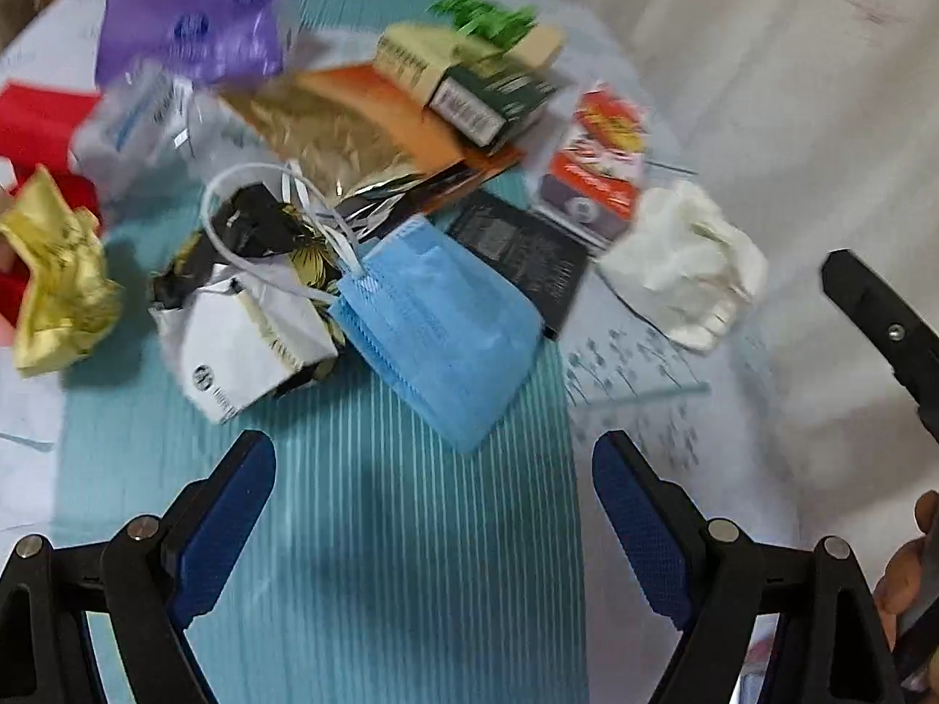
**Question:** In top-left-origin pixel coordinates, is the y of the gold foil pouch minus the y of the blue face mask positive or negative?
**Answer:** negative

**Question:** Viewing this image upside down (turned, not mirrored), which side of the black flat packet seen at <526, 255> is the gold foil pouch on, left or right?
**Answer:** right

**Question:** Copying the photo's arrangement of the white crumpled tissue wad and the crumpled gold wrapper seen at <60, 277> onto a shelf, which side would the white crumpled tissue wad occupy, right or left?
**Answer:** right

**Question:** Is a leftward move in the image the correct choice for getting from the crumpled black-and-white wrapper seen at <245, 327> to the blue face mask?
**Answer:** no

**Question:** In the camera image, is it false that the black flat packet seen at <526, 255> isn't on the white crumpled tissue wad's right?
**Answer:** no

